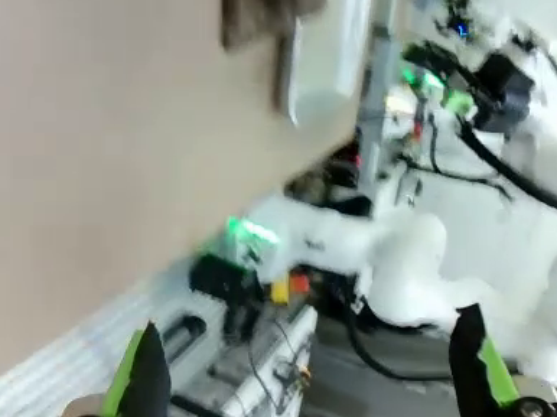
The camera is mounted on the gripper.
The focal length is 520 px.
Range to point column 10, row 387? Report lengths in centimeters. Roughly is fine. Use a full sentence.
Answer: Looking through the camera, point column 10, row 387 is about 58 cm away.
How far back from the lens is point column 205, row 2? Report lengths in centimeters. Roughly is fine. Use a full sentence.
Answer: Looking through the camera, point column 205, row 2 is about 49 cm away.
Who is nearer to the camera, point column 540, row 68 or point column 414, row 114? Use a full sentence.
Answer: Comparing point column 540, row 68 with point column 414, row 114, the nearer to the camera is point column 540, row 68.
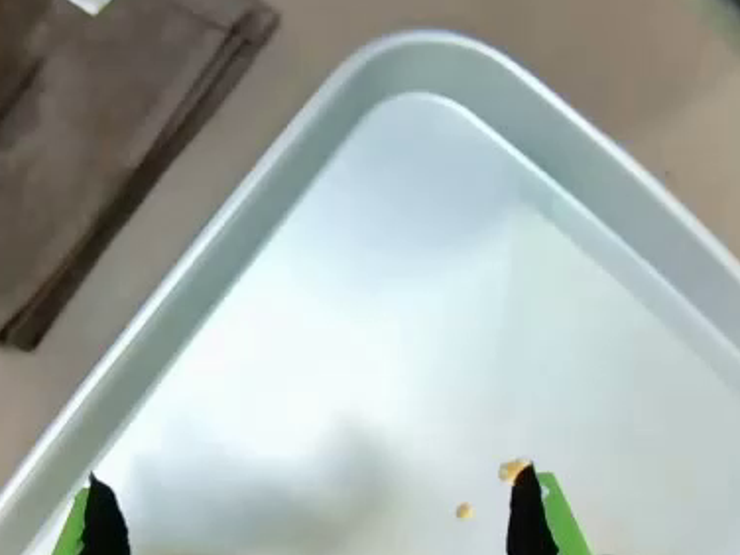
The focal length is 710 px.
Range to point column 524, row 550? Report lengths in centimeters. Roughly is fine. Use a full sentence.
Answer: Looking through the camera, point column 524, row 550 is about 12 cm away.
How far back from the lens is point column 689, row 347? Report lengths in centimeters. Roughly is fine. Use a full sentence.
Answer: Looking through the camera, point column 689, row 347 is about 29 cm away.
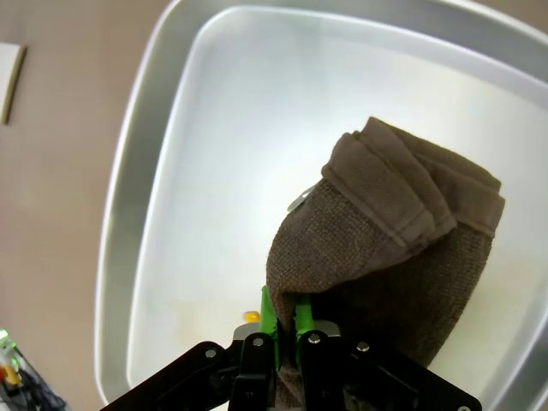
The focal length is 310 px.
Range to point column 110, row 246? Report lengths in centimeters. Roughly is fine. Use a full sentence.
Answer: Looking through the camera, point column 110, row 246 is about 19 cm away.
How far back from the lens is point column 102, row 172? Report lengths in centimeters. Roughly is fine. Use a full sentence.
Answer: Looking through the camera, point column 102, row 172 is about 22 cm away.
